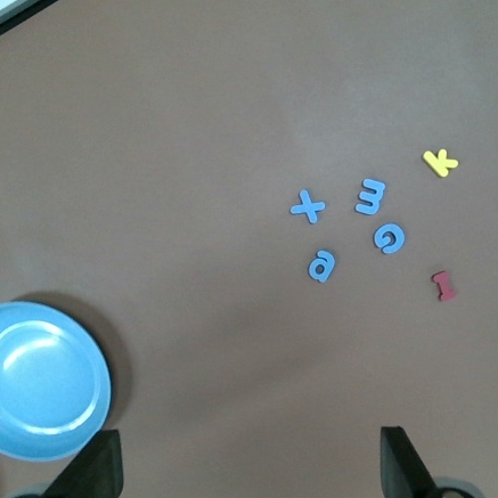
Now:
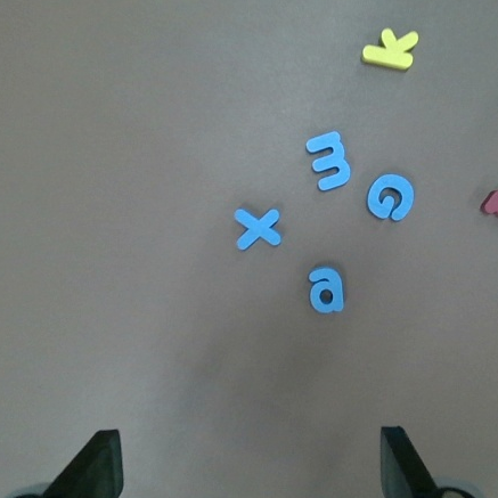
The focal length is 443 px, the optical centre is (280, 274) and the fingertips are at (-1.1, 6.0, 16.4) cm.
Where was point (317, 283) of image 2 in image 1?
[320, 258]
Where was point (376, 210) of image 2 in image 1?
[377, 240]
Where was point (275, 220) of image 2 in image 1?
[320, 209]
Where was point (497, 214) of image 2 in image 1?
[438, 285]
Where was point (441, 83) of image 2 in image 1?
[454, 196]
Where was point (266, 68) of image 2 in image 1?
[370, 126]
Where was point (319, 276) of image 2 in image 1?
[323, 255]
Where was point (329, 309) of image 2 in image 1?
[317, 277]
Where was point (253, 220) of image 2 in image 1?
[308, 201]
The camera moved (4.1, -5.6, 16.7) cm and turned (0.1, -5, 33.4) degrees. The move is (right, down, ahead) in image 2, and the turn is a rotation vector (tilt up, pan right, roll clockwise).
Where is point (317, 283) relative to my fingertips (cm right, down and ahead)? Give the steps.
Same point in image 1: (320, 258)
Lens distortion: small
With the camera's turn undone = (320, 258) rotated by (-0.1, 5, -33.4) degrees = (342, 228)
Shift in y = 228 - 283 = -55 px
Pixels from centre = 228 - 274 = -46 px
Depth = (focal length * move down - pixels from centre * move ahead) / shift = (443 * (-5.6) - (-46) * 16.7) / (-55) = (-2480.8 - (-768.2)) / (-55) = -1712.6 / (-55) = 31.1 cm
Right of the camera = (x - centre x) * depth / focal length = (317 - 280) * 31.1 / 443 = 2.6 cm
Down from the camera = (y - centre y) * depth / focal length = (283 - 274) * 31.1 / 443 = 0.6 cm
From the fingertips = (right, down, depth) - fingertips = (2.6, 0.6, 31.1) - (-1.1, 6.0, 16.4) = (3.7, -5.4, 14.7) cm
Would closing now pinch that exact spot? no
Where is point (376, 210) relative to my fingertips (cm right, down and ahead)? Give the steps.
Same point in image 1: (377, 240)
Lens distortion: small
With the camera's turn undone = (377, 240) rotated by (-0.1, 5, -33.4) degrees = (381, 180)
Shift in y = 180 - 210 = -30 px
Pixels from centre = 180 - 274 = -94 px
Depth = (focal length * move down - pixels from centre * move ahead) / shift = (443 * (-5.6) - (-94) * 16.7) / (-30) = (-2480.8 - (-1569.8)) / (-30) = -911 / (-30) = 30.4 cm
Right of the camera = (x - centre x) * depth / focal length = (376 - 280) * 30.4 / 443 = 6.6 cm
Down from the camera = (y - centre y) * depth / focal length = (210 - 274) * 30.4 / 443 = -4.4 cm
From the fingertips = (right, down, depth) - fingertips = (6.6, -4.4, 30.4) - (-1.1, 6.0, 16.4) = (7.7, -10.4, 14.0) cm
Would closing now pinch that exact spot? no
